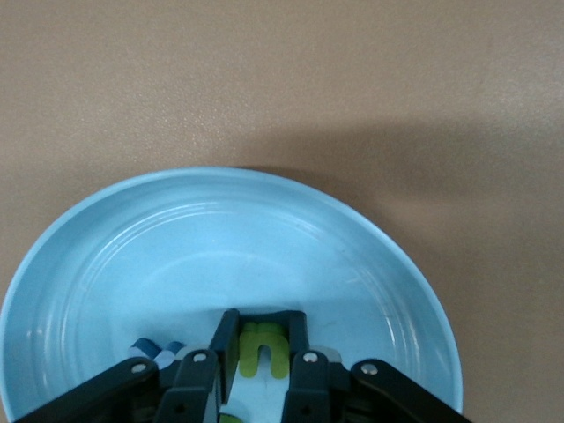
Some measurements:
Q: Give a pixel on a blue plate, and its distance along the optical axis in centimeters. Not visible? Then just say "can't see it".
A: column 370, row 256, 13.8 cm
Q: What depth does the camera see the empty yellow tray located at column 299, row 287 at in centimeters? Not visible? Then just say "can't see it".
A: can't see it
